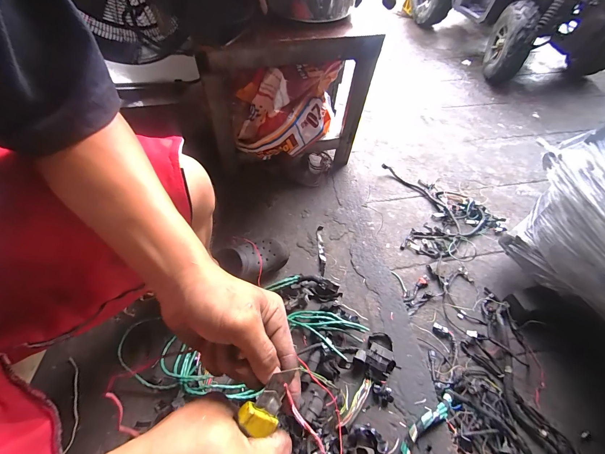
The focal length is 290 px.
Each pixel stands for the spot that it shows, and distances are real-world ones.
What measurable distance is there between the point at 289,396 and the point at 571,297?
1296mm

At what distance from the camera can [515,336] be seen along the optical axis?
1.120 meters

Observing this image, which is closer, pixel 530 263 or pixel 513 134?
pixel 530 263

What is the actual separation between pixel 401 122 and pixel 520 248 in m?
1.270

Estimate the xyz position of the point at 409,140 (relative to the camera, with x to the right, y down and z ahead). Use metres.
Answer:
(0.719, -0.583, 1.959)

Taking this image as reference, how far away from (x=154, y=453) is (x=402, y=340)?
0.710m

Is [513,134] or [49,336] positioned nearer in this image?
[49,336]

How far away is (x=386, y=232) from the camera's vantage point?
1436 millimetres

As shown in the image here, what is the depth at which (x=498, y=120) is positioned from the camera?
208.4cm

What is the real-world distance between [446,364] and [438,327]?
0.136 metres

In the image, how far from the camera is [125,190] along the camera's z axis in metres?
0.236

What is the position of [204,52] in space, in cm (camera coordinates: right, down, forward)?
(-21.0, -37.6, 62.7)

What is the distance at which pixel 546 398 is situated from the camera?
1.019m

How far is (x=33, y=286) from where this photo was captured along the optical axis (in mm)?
325

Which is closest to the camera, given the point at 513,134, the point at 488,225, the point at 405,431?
the point at 405,431

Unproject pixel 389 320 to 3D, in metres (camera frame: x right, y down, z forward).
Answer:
(0.238, 0.255, 0.795)

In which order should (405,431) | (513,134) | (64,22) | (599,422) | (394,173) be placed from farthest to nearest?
(513,134) > (394,173) > (599,422) > (405,431) > (64,22)

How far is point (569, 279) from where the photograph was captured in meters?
0.992

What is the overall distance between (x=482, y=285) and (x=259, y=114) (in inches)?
44.94

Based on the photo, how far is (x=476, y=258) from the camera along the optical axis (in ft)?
4.404

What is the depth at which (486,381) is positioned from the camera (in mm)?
991

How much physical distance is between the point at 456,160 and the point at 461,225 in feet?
1.811

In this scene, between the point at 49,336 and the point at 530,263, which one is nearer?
the point at 49,336
